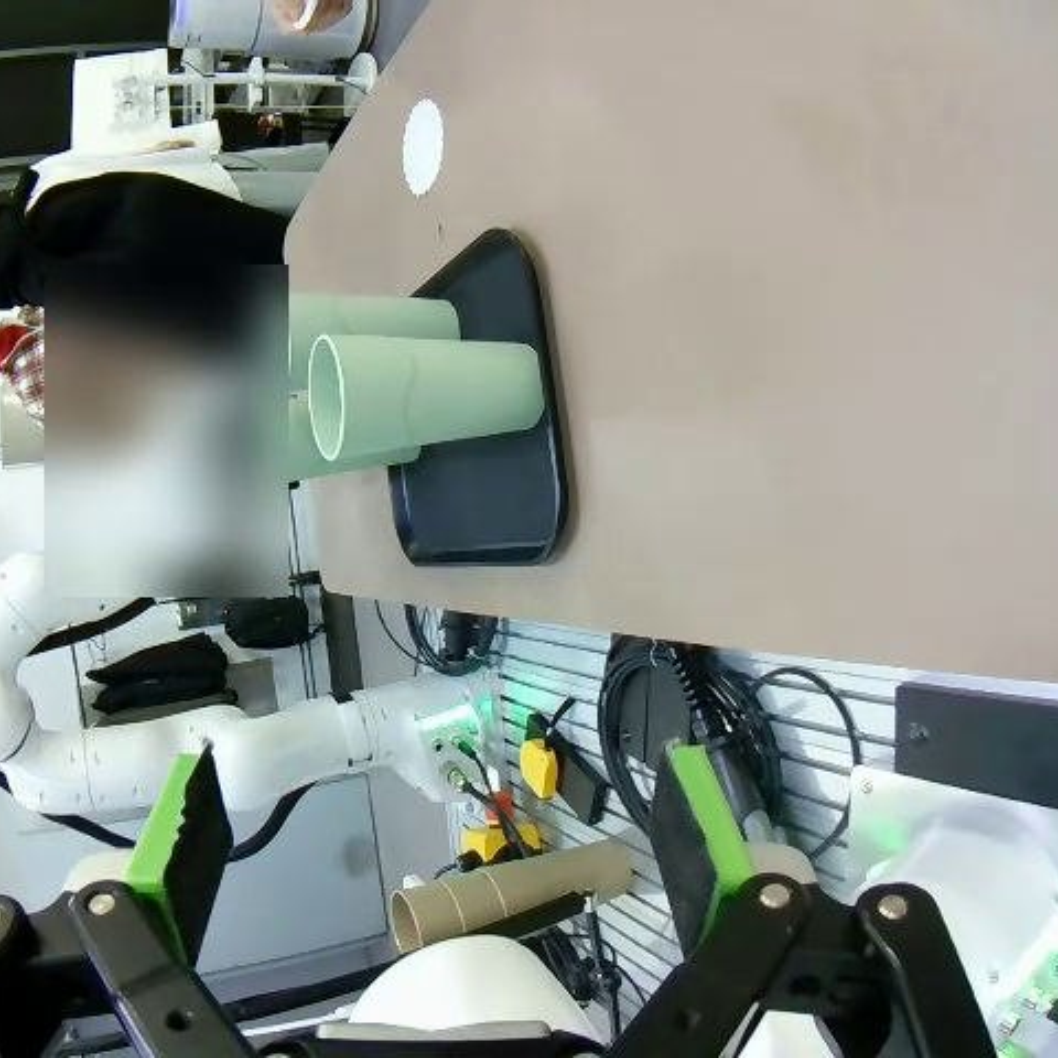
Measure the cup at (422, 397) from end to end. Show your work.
Real size ≈ 17.1 cm
Edge pixels: (309, 397), (543, 397)
Size in the image = 543 − 309 = 234 px
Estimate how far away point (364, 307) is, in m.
0.647
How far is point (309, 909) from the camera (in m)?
4.411
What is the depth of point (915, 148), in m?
0.262
